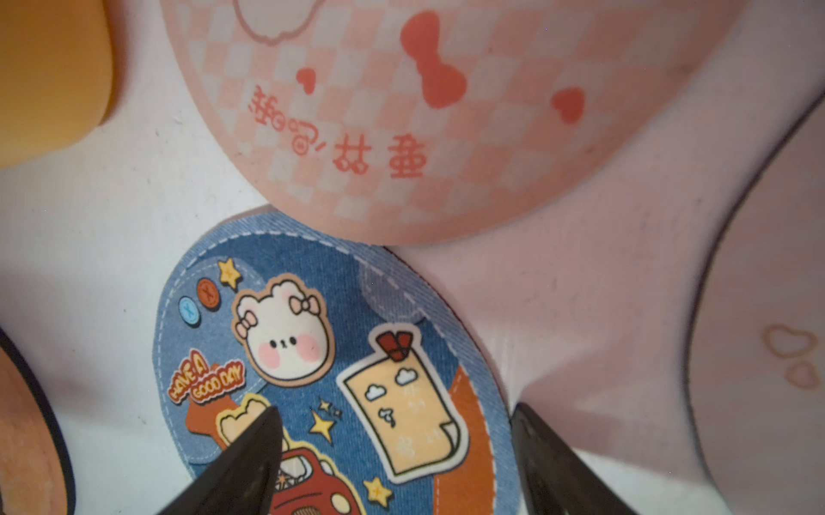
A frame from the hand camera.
Projected onto the approach axis, the distance from the fingertips to the coaster at pixel (x=299, y=322) comes to 0.029 m.
For the TCP to aim directly at the coaster at pixel (x=299, y=322), the required in-plane correction is 0.041 m left and 0.015 m up.
